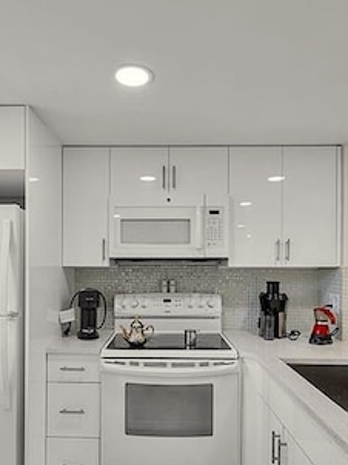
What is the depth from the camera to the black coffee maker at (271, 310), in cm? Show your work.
Edges: (273, 280), (273, 339)
Physical size across the view ≈ 39.1 cm
Size in pixels = 339 − 280 = 59 px
Focal length ≈ 430 px
Distance from the camera = focal length × physical size ÷ size in pixels = 430 × 39.1 ÷ 59 = 285.0 cm
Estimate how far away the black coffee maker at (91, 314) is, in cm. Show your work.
Edges: (89, 288), (89, 340)
Physical size across the view ≈ 34.2 cm
Size in pixels = 340 − 288 = 52 px
Distance from the camera = focal length × physical size ÷ size in pixels = 430 × 34.2 ÷ 52 = 282.8 cm
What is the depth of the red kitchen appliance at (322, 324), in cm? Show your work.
Edges: (323, 305), (323, 344)
Physical size across the view ≈ 24.5 cm
Size in pixels = 344 − 305 = 39 px
Distance from the camera = focal length × physical size ÷ size in pixels = 430 × 24.5 ÷ 39 = 270.1 cm
